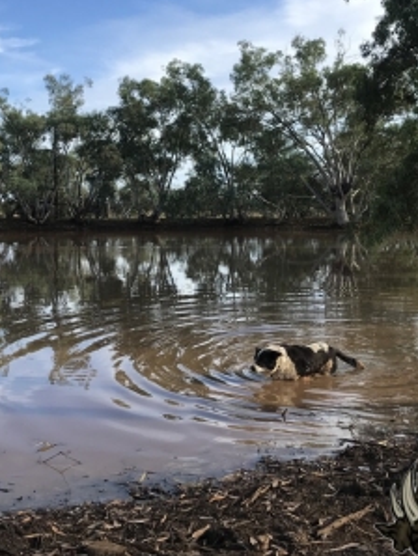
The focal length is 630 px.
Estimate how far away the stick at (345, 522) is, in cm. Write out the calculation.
Edges: (317, 536), (373, 505)
True span ≈ 32.0 cm
Span in pixels = √((373 − 317)² + (536 − 505)²) = 64 px
Depth = focal length × true span ÷ span in pixels = 630 × 32.0 ÷ 64 = 315.0 cm
